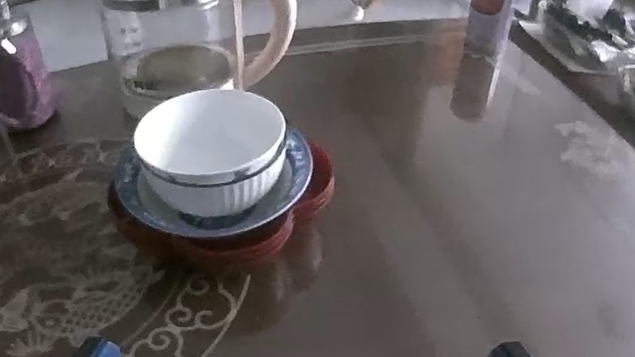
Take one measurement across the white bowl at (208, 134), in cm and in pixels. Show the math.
True size ≈ 11.3 cm
Edge pixels: (134, 137), (285, 137)
Apparent size = 285 - 134 = 151 px
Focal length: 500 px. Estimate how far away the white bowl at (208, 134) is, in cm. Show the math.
Depth = focal length · true size / apparent size = 500 · 11.3 / 151 = 37.4 cm
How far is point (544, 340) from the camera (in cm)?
34.2
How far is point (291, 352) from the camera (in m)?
0.339
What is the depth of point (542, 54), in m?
0.837
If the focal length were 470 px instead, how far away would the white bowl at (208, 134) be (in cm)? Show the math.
Depth = focal length · true size / apparent size = 470 · 11.3 / 151 = 35.2 cm
